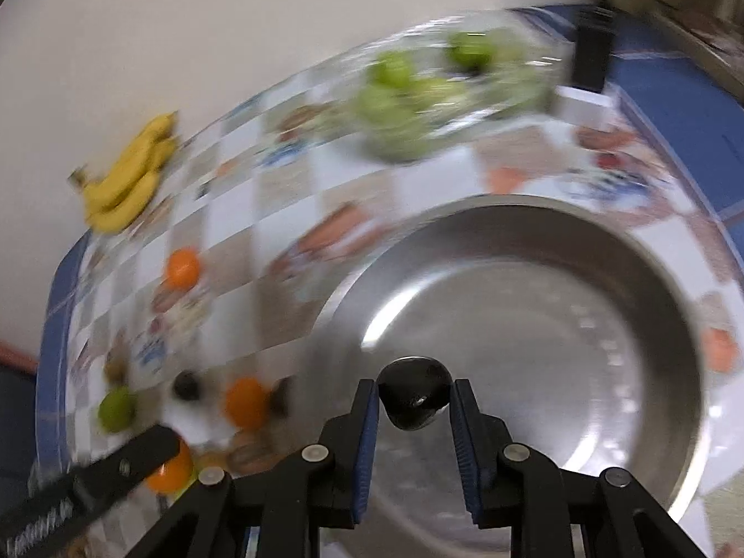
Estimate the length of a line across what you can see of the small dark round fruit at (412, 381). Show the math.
Physical size ≈ 2.8 cm
Edge pixels: (401, 358), (431, 421)
Size in the image = sqrt((431 - 401)^2 + (421 - 358)^2) = 70 px
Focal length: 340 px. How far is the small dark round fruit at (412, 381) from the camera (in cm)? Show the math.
Depth = focal length * physical size / size in the image = 340 * 2.8 / 70 = 13.6 cm
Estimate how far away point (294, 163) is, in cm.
29.7
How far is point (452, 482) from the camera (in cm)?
17.4
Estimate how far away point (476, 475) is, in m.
0.07
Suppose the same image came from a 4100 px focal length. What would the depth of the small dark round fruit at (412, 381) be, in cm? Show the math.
Depth = focal length * physical size / size in the image = 4100 * 2.8 / 70 = 164.0 cm
